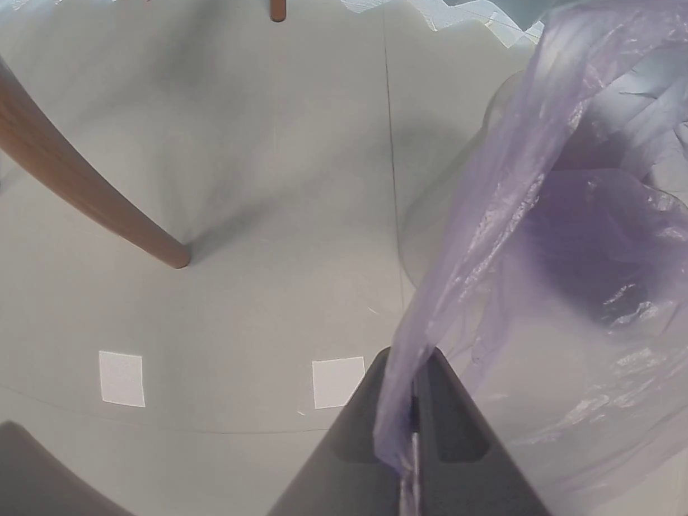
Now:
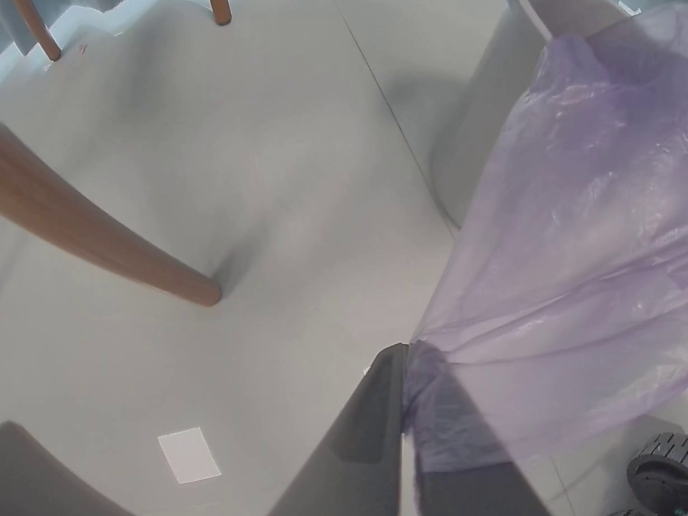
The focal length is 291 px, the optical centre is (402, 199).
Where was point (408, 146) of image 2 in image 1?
[395, 189]
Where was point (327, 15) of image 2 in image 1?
[372, 40]
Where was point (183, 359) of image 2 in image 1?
[140, 300]
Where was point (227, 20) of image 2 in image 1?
[280, 18]
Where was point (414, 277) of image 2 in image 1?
[353, 306]
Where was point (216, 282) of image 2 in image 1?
[188, 250]
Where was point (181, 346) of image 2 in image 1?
[142, 289]
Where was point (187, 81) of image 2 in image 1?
[226, 63]
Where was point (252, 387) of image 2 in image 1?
[186, 344]
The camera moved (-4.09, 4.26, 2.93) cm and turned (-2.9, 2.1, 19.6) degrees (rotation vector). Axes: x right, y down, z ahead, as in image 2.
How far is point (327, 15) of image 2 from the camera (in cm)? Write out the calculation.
Match in image 1: (372, 40)
Lens distortion: too large to triangulate
Estimated depth ≈ 45.1 cm
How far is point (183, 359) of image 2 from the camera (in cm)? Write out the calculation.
Match in image 1: (140, 300)
Lens distortion: too large to triangulate
Estimated depth ≈ 22.1 cm
